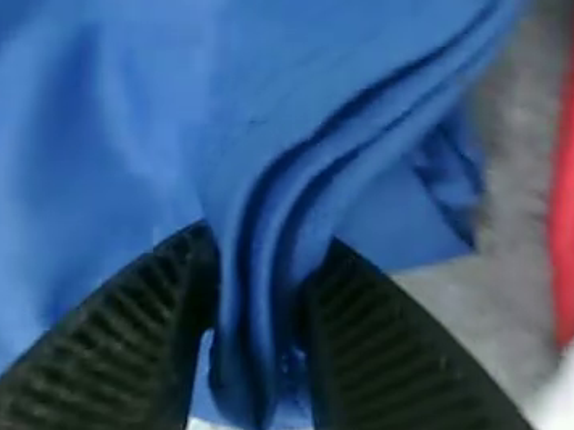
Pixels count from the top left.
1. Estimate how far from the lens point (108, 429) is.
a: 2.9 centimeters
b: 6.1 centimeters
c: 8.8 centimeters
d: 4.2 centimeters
c
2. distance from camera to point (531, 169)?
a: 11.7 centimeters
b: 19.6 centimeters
b
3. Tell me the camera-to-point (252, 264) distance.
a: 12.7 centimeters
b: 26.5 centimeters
a
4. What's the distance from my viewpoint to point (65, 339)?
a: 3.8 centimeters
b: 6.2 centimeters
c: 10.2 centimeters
c
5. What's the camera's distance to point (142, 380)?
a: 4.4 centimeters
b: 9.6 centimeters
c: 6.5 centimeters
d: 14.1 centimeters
b
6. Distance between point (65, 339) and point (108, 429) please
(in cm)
1.9 centimeters.
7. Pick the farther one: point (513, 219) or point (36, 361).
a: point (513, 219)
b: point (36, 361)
a
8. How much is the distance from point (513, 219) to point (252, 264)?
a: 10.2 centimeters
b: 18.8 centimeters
a
